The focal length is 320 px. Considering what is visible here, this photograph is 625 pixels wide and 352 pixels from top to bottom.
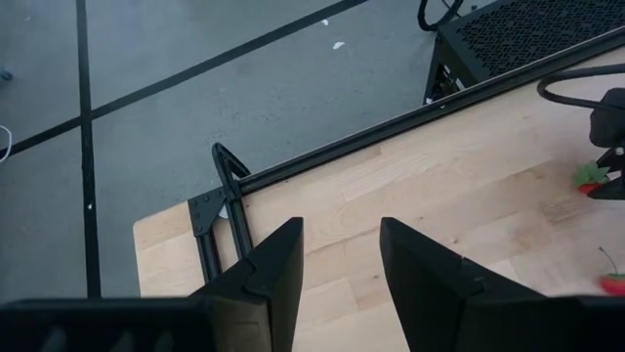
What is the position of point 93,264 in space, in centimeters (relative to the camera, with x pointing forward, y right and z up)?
(152.7, -108.3, -41.9)

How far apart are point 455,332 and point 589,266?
0.434 metres

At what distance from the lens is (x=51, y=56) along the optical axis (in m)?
2.114

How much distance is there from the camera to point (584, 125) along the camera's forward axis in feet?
1.379

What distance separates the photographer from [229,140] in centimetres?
157.8

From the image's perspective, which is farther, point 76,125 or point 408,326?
point 76,125

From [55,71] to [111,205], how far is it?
1156 mm

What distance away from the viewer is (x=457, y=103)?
45.7 centimetres

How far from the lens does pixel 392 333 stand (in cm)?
38.9

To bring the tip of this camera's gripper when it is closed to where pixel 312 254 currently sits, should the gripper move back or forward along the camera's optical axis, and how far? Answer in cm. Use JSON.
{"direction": "forward", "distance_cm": 33.1}

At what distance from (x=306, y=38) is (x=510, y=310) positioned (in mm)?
1805

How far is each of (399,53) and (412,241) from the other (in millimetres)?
1616

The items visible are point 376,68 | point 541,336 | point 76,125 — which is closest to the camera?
point 541,336

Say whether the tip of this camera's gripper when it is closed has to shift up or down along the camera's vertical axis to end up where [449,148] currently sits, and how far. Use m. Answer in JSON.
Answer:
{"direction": "up", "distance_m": 0.062}

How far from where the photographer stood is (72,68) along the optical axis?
2022 mm

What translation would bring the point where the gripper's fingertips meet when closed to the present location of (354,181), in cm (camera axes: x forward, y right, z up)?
(35.1, 4.8, 1.5)

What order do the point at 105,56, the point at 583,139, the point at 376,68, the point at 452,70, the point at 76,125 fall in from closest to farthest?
the point at 583,139
the point at 452,70
the point at 376,68
the point at 76,125
the point at 105,56

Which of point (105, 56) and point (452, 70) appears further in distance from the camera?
point (105, 56)

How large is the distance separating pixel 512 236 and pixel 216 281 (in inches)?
16.95

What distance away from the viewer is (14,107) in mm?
2024

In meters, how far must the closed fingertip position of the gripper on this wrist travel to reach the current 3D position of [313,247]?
0.343

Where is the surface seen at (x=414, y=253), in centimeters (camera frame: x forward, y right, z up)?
(7.7, 2.4, -1.8)

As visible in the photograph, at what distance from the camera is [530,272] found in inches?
14.93

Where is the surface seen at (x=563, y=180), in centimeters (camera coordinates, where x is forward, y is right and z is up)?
(40.5, 32.2, -0.2)

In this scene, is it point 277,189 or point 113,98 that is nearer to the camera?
point 277,189

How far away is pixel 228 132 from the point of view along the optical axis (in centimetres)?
159.7

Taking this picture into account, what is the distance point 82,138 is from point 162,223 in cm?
173.5
